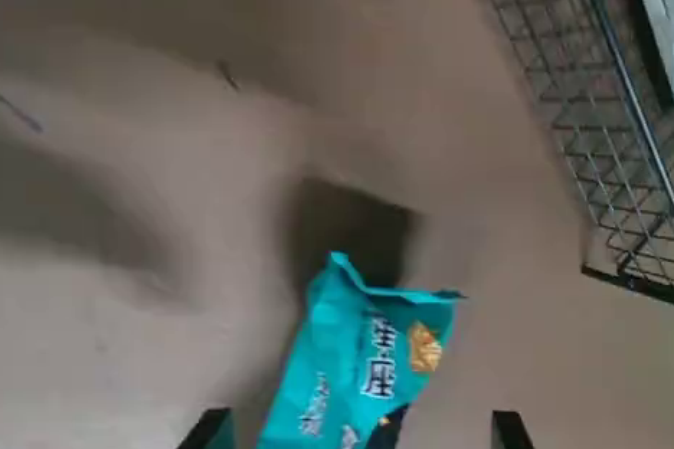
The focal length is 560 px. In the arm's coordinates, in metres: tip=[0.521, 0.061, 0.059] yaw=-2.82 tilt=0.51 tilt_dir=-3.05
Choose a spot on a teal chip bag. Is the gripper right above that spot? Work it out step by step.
Teal chip bag: at (370, 343)
Going straight down, the gripper lands at: (352, 410)
Offset right in the picture ≈ 0.007 m
Offset up in the picture ≈ 0.019 m
Picture right, in the arm's axes = (cos(yaw), sin(yaw)) = (cos(-2.82), sin(-2.82)) = (-0.949, -0.316)
Picture up, in the arm's axes = (-sin(yaw), cos(yaw)) = (0.316, -0.949)
Move = offset right * picture right + offset up * picture up = 0.007 * (-0.949, -0.316) + 0.019 * (0.316, -0.949) = (-0.001, -0.020) m
Goal = tip + move = (0.521, 0.061) + (-0.001, -0.020) = (0.520, 0.041) m
Length of the move = sqrt((-0.001)^2 + (-0.020)^2) = 0.02002 m
Lined up (within 0.02 m)? 0.02002 >= 0.02, so no
